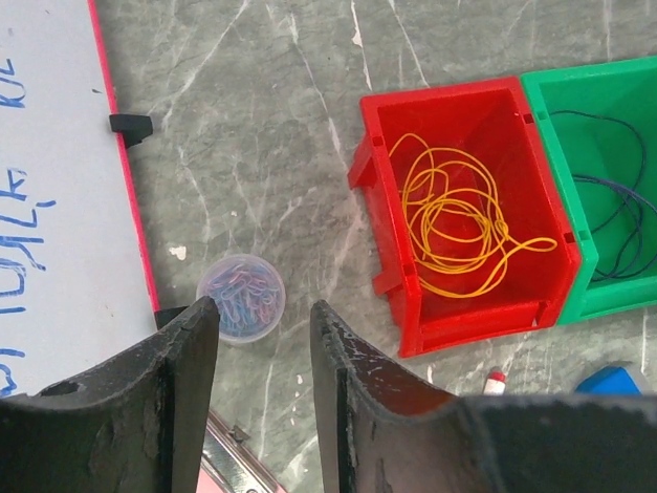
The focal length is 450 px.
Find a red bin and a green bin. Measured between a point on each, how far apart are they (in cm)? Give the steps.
Red bin: pixel (473, 115), depth ≈ 34.8 cm
Green bin: pixel (630, 91), depth ≈ 35.6 cm
Gap in the image plane ≈ 13.1 cm
Depth gap = 35.6 − 34.8 = 0.8 cm
Straight-line distance = √(gap in the image plane² + depth gap²) = √(13.1² + 0.8²) = 13.1 cm
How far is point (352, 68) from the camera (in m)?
0.406
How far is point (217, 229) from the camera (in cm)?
36.5
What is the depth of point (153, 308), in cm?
31.9
